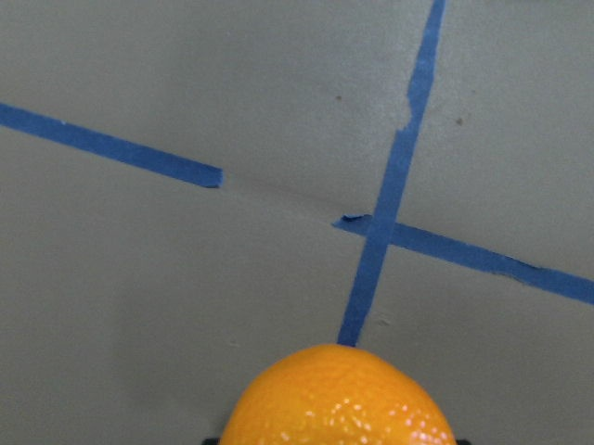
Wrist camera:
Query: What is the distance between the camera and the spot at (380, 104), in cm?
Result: about 19.3 cm
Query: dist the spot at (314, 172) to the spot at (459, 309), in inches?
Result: about 3.3 in
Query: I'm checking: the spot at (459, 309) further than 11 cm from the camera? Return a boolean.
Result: true
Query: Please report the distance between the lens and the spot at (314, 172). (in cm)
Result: about 18.8 cm
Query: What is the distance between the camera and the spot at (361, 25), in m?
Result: about 0.199 m
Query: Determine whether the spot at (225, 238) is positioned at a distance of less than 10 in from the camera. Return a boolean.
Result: true
